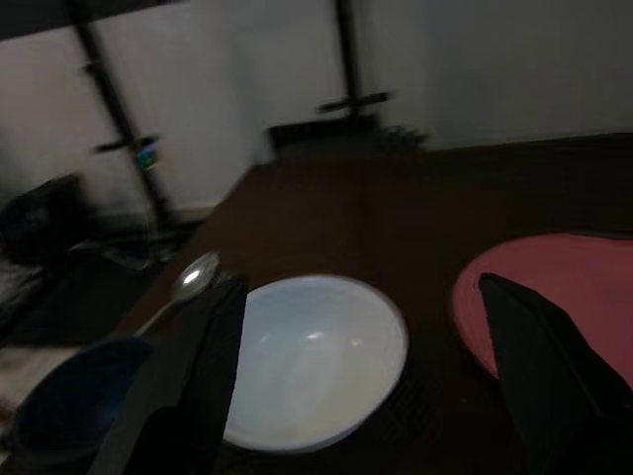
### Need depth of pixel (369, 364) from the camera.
30.0 centimeters.

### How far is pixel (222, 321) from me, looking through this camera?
8.2 centimeters.

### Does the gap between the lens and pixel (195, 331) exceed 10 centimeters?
No.

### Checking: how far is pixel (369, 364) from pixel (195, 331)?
24.4 centimeters.

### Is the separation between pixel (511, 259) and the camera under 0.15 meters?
No.

